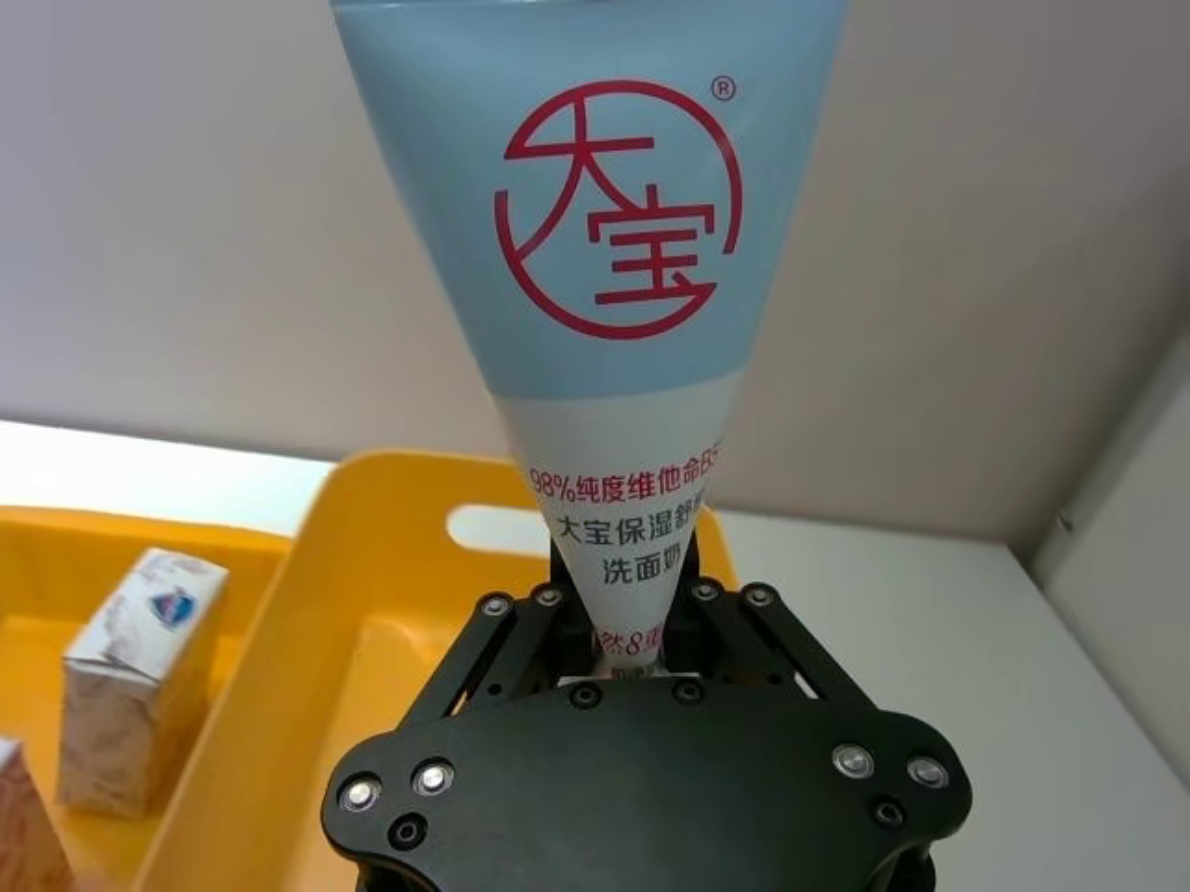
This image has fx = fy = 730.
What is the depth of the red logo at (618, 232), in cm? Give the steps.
Actual span ≈ 3.7 cm
Edge pixels: (618, 80), (618, 339)
Apparent span = 339 - 80 = 259 px
Distance = focal length · actual span / apparent span = 730 · 3.7 / 259 = 10.4 cm
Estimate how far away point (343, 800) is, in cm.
10.6
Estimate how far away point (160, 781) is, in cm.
32.1
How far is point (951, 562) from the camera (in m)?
0.52
